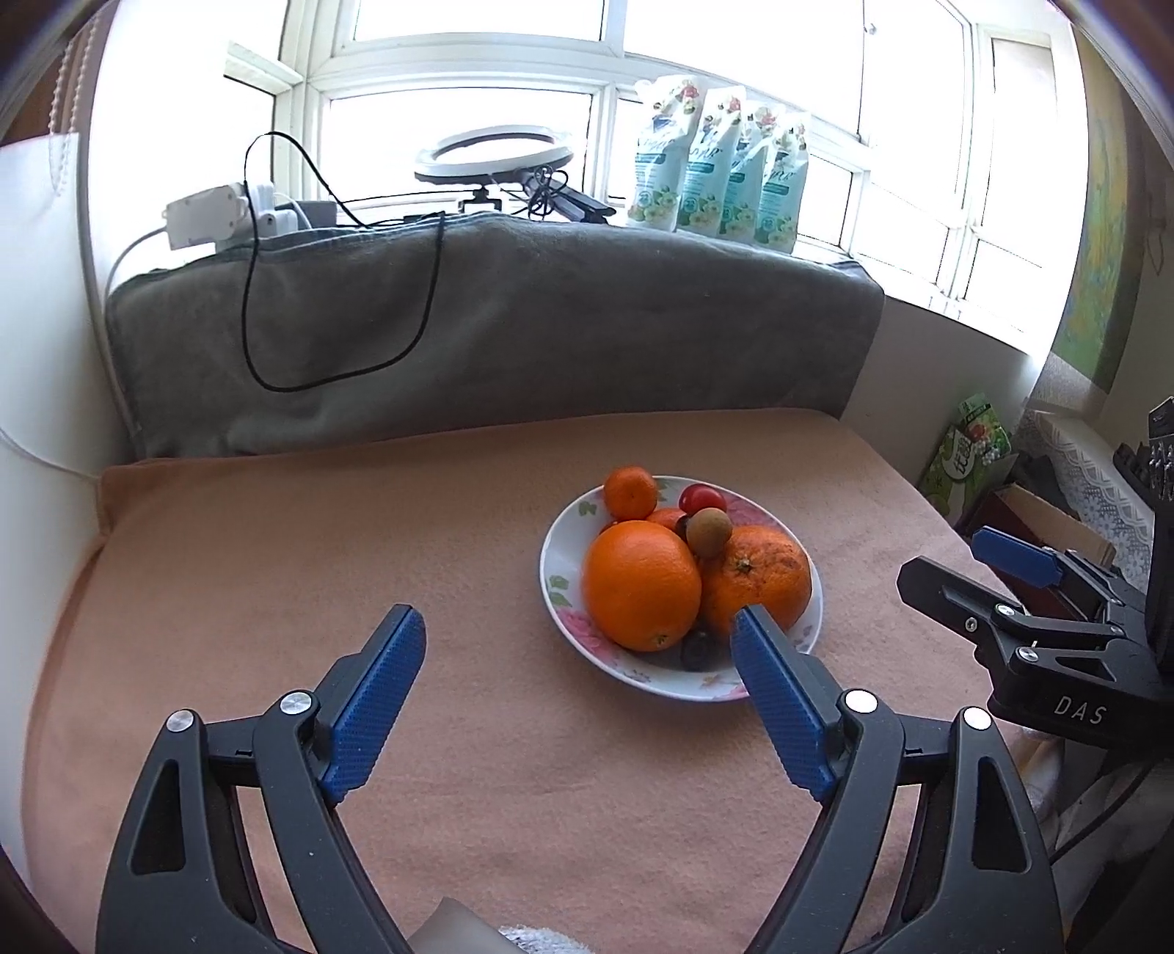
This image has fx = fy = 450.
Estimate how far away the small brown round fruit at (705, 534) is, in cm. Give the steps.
Physical size: about 2.8 cm
Endpoints: (696, 554), (718, 509)
Size in the image = sqrt((718 - 696)^2 + (554 - 509)^2) = 50 px
Distance = focal length * physical size / size in the image = 450 * 2.8 / 50 = 25.2 cm
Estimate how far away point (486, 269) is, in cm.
31.6
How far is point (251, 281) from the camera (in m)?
0.252
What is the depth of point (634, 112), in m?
0.850
